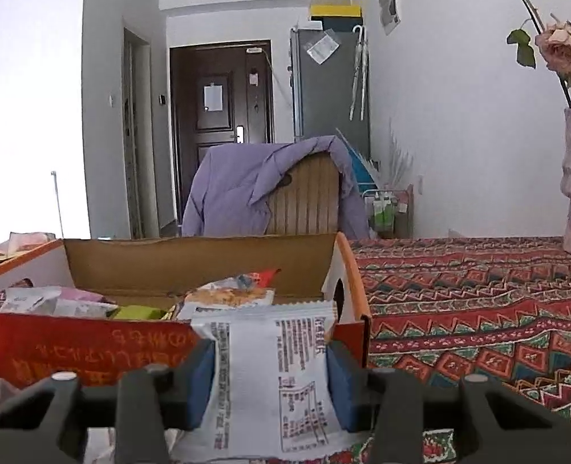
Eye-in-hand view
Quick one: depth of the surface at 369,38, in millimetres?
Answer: approx. 2741 mm
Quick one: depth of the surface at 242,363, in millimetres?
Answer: approx. 138 mm
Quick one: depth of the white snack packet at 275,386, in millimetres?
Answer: approx. 132 mm
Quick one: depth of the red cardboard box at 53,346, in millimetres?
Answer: approx. 232 mm
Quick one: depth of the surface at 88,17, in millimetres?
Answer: approx. 2500 mm
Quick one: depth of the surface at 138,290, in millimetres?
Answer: approx. 461 mm
